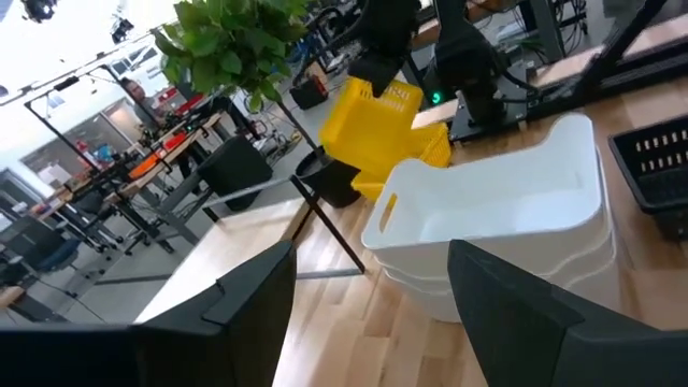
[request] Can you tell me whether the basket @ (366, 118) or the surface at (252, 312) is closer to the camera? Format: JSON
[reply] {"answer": "surface at (252, 312)"}
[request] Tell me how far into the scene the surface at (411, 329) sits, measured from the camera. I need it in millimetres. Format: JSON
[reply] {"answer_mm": 387}
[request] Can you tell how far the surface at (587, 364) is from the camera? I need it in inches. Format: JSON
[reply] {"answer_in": 2.2}
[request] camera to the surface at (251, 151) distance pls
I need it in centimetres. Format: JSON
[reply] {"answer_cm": 377.2}
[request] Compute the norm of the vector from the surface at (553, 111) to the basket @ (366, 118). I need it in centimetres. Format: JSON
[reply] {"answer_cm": 29.1}
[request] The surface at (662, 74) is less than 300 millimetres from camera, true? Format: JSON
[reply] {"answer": false}
